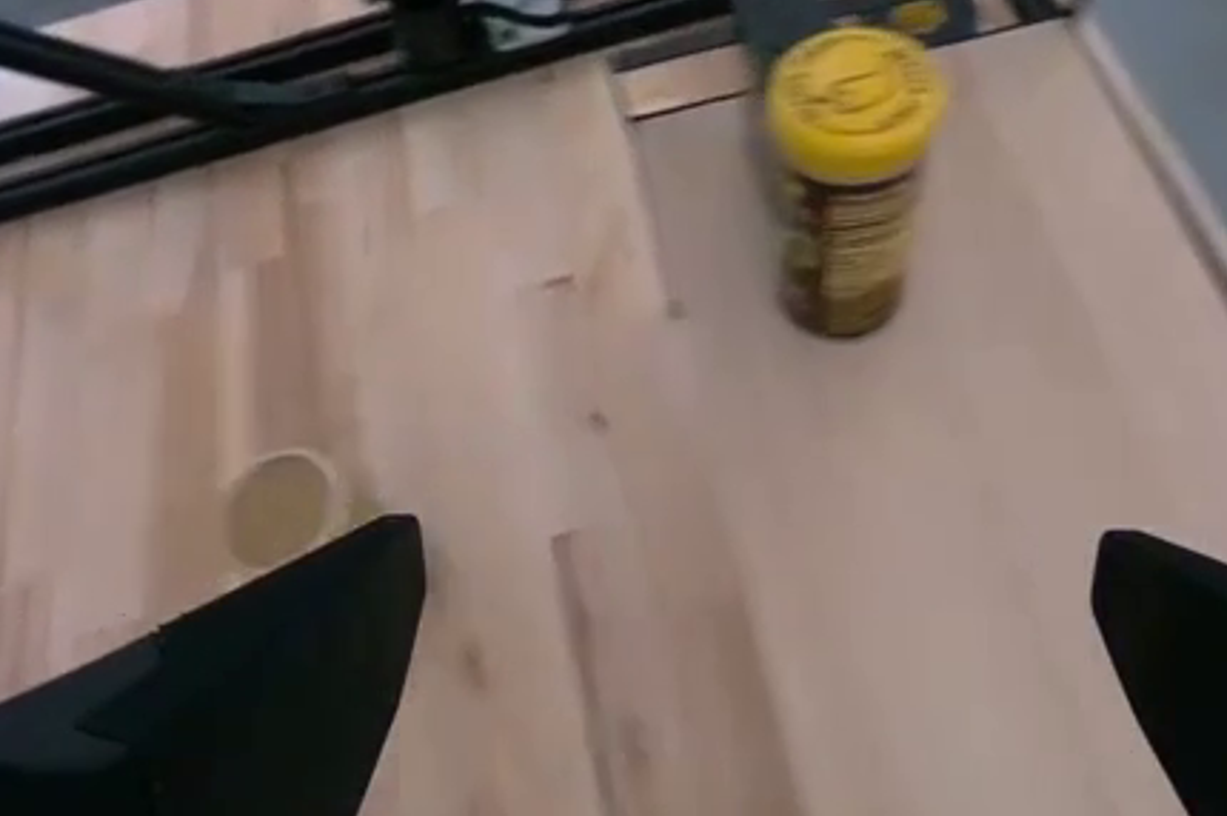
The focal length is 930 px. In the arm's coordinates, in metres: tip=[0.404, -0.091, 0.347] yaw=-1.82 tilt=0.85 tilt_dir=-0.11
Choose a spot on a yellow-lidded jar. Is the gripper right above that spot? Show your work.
Yellow-lidded jar: at (854, 101)
Going straight down, the gripper lands at: (807, 768)
Error right in the picture ≈ 0.025 m
Error up in the picture ≈ 0.162 m
Picture right, in the arm's axes = (cos(yaw), sin(yaw)) = (cos(-1.82), sin(-1.82)) = (-0.247, -0.969)
Picture up, in the arm's axes = (-sin(yaw), cos(yaw)) = (0.969, -0.247)
Move = error right · picture right + error up · picture up = 0.025 · (-0.247, -0.969) + 0.162 · (0.969, -0.247) = (0.151, -0.064) m
Target = tip + move = (0.404, -0.091) + (0.151, -0.064) = (0.555, -0.155) m
Length of the move = √(0.151² + (-0.064)²) = 0.164 m
Lined up (within 0.02 m)? 0.164 ≥ 0.02, so no
